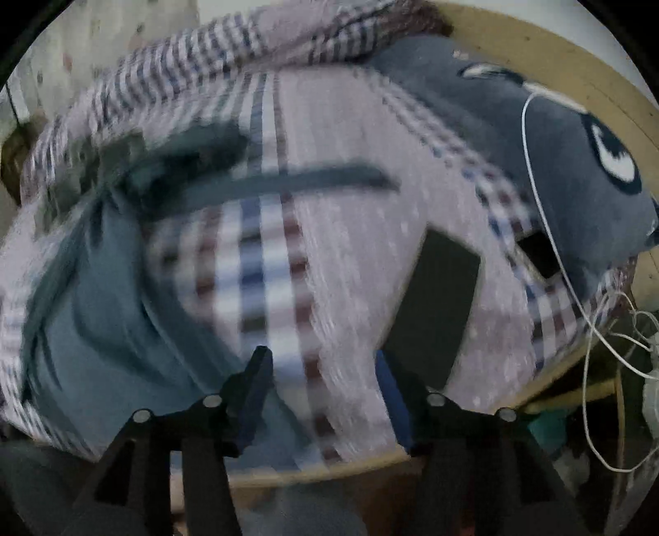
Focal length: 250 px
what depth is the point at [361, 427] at 179 mm.
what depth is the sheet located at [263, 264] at 241 mm.
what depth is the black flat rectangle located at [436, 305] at 220 mm.
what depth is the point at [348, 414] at 183 mm.
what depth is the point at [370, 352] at 203 mm.
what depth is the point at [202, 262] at 244 mm.
